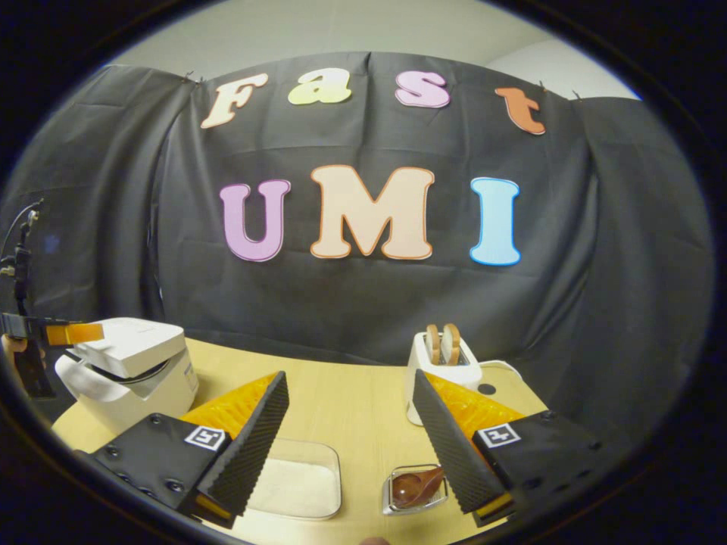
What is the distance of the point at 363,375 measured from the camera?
24.15 inches

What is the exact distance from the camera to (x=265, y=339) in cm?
79.8

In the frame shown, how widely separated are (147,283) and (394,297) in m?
0.95

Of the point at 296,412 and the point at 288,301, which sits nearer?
the point at 296,412

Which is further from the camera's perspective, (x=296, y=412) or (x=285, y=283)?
(x=285, y=283)

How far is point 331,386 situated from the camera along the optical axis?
553mm

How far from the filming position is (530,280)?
0.65 metres

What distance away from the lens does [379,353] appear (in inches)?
30.73

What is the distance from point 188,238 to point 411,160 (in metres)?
0.81

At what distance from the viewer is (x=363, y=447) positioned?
352 millimetres

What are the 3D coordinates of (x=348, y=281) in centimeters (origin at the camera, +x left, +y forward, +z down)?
(4.6, 75.9, 3.1)

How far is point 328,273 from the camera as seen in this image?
759mm

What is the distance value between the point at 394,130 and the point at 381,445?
997mm

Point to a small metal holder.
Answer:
[400,508]

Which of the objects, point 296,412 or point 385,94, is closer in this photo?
point 296,412

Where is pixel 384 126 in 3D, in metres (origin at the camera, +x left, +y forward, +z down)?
(-0.078, 0.697, -0.570)

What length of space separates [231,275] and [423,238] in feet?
2.11

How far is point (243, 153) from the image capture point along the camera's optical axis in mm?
648
